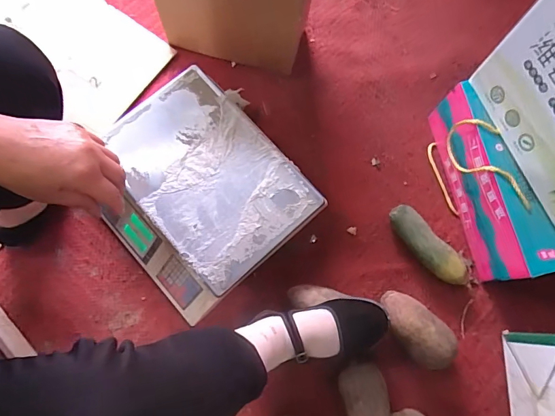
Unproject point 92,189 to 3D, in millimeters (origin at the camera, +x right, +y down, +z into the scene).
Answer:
(-166, -16, 350)

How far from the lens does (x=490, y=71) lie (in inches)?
24.10

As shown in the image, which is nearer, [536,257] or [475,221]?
[536,257]

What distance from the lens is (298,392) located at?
2.194 feet

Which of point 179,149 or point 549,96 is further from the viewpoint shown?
point 179,149

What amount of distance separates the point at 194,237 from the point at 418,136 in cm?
48.7

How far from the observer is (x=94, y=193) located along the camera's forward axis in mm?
354

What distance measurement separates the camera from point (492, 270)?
0.666 metres

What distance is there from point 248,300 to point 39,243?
391 mm

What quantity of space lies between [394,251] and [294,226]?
212 millimetres

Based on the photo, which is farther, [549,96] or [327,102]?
[327,102]

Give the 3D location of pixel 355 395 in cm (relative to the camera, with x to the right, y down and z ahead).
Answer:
(12.3, 29.5, 61.4)

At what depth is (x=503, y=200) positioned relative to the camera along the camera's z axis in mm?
615

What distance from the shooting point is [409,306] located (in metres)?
0.647

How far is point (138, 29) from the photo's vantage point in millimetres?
822

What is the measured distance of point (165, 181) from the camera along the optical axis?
0.640m

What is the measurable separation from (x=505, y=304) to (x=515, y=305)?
16 millimetres

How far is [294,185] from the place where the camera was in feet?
2.101

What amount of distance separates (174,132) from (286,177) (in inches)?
8.12

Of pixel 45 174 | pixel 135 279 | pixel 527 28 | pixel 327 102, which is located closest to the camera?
pixel 45 174

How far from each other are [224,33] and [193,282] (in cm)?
44.5

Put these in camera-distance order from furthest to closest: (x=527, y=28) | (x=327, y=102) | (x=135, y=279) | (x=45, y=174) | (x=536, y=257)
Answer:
(x=327, y=102)
(x=135, y=279)
(x=536, y=257)
(x=527, y=28)
(x=45, y=174)

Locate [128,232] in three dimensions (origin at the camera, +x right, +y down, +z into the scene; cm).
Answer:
(-26.0, 4.2, 68.2)
